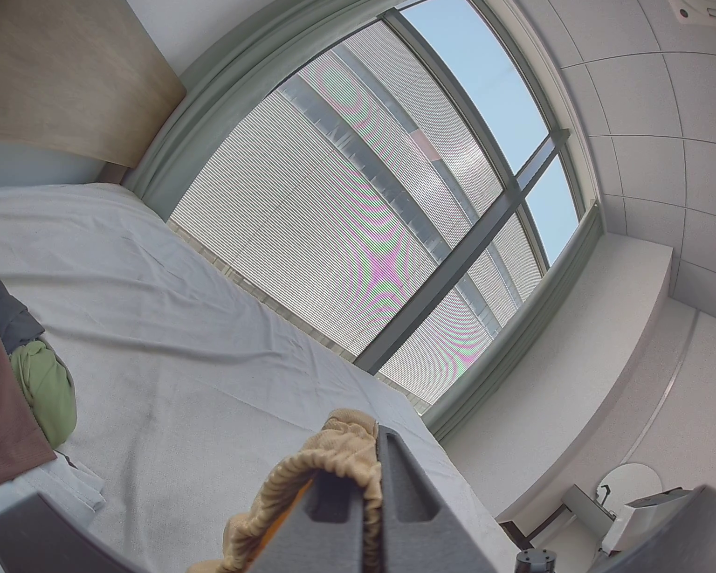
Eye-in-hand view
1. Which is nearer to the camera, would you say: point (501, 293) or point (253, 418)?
Point (253, 418).
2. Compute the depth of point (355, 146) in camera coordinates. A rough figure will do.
1.16 m.
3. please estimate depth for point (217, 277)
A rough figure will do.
0.87 m.
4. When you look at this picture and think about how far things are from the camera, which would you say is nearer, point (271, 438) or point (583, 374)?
Point (271, 438).
